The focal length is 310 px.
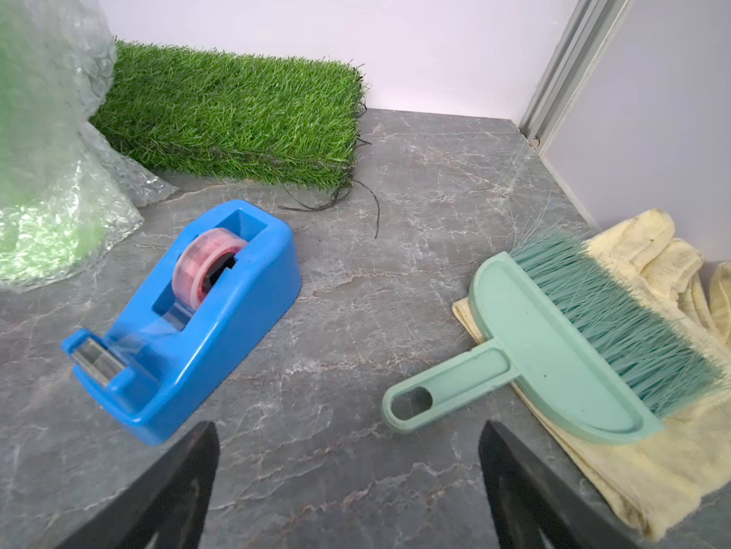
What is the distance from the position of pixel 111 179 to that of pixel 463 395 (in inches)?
9.79

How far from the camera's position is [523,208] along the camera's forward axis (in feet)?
0.963

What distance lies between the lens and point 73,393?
0.151 m

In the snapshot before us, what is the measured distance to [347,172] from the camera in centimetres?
26.4

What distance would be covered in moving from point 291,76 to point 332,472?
31.9cm

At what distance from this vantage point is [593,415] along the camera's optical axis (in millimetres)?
168

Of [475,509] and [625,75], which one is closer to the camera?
[475,509]

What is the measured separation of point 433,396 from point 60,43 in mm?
258

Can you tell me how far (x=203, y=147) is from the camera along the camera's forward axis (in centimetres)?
24.0

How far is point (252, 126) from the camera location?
0.828ft

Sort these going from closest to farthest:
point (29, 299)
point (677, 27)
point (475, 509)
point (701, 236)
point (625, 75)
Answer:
point (475, 509)
point (29, 299)
point (701, 236)
point (677, 27)
point (625, 75)

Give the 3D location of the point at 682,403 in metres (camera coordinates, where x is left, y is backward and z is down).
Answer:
(-0.167, -0.175, 0.063)

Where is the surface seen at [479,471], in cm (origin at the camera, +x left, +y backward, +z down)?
(-5.5, -15.7, 9.0)

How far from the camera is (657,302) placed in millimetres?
223

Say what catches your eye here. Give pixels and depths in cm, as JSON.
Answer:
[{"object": "yellow cloth", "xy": [664, 451], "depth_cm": 16.3}]

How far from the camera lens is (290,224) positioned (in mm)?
242

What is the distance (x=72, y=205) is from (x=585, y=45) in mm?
489

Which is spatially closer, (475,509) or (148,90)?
(475,509)
